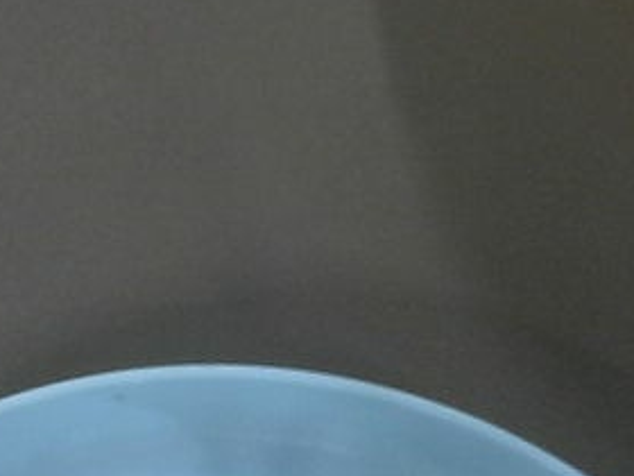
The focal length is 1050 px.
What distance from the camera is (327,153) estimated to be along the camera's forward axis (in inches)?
6.54

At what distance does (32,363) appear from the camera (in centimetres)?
16.2

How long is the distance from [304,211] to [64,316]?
0.041 meters

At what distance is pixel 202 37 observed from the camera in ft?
0.549

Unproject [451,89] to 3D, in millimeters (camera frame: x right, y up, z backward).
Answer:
(21, 23, -167)

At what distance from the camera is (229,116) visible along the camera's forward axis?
16.6 cm

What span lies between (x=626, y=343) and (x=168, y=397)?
0.234 ft

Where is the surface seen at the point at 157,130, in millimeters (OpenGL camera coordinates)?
(-25, 17, -166)

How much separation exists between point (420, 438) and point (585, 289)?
0.125ft

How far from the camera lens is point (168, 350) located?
162 mm

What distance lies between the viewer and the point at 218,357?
16.2 centimetres

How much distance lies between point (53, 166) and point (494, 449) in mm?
80

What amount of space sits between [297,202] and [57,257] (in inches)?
1.51

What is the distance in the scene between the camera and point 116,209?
16.4cm

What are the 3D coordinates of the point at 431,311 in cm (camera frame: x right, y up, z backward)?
(1.8, -1.1, -16.4)

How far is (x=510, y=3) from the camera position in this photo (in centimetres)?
16.9

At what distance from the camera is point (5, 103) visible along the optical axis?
6.53 inches

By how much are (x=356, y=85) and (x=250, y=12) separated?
20mm
